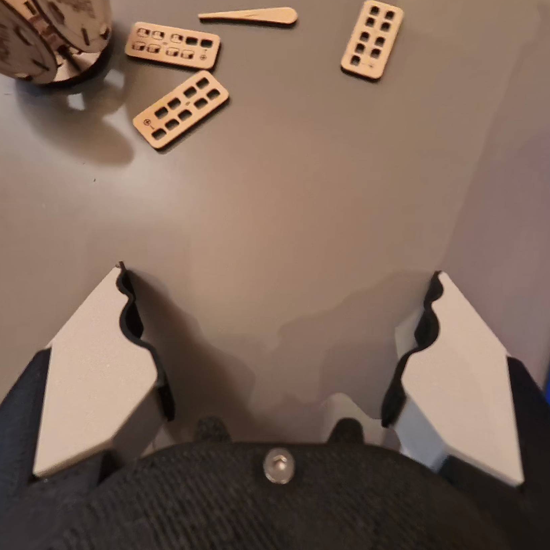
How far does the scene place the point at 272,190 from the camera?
15.0 cm

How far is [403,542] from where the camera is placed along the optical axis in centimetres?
4.0

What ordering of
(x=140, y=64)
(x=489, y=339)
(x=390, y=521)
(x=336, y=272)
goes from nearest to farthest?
1. (x=390, y=521)
2. (x=489, y=339)
3. (x=336, y=272)
4. (x=140, y=64)

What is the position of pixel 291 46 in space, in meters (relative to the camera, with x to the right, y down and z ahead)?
(0.010, -0.141, 0.167)

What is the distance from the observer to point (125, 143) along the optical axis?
15.7cm

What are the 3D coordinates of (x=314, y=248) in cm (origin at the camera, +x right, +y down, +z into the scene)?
(2.1, -1.4, 14.3)

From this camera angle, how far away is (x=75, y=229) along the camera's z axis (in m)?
0.147

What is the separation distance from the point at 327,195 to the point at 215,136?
0.239ft

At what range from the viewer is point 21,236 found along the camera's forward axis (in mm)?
147

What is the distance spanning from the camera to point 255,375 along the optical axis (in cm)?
13.2

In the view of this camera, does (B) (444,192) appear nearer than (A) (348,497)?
No

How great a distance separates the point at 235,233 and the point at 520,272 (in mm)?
152

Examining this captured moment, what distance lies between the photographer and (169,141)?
15.3 cm

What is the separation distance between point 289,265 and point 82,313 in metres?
0.090

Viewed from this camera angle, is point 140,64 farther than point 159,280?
Yes

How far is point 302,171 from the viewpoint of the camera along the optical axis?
152 mm

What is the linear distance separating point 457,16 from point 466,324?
20.5 cm

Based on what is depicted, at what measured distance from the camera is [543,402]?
0.063m

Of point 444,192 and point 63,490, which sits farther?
point 444,192

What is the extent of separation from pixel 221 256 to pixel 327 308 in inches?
2.42

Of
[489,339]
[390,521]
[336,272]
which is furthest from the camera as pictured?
[336,272]

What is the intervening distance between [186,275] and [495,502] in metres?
0.135

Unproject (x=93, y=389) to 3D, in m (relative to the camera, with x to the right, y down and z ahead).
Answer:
(-0.045, 0.028, 0.068)
